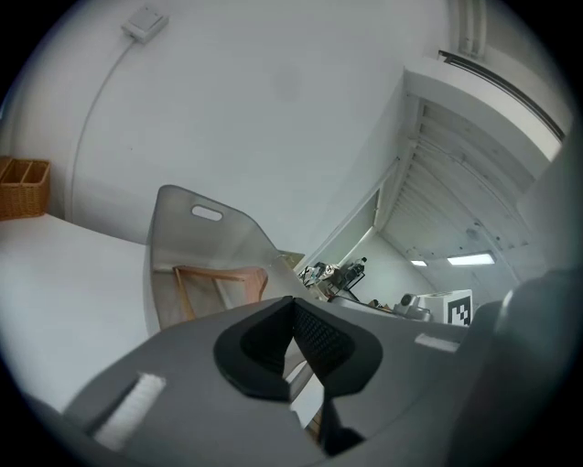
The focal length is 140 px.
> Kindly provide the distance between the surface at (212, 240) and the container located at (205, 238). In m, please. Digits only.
0.023
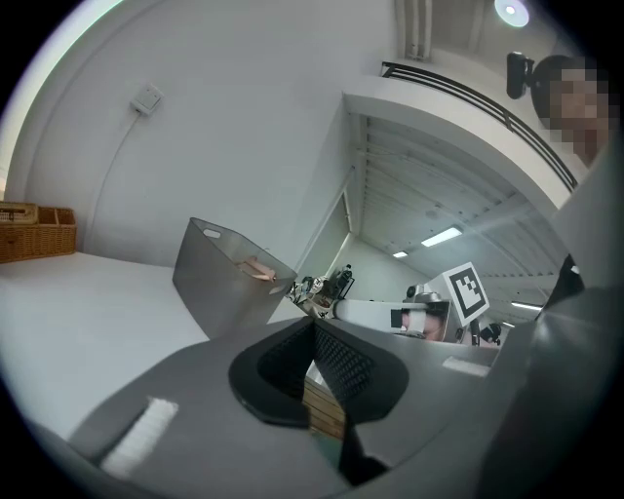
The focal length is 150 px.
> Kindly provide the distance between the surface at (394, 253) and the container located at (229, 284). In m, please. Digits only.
5.244
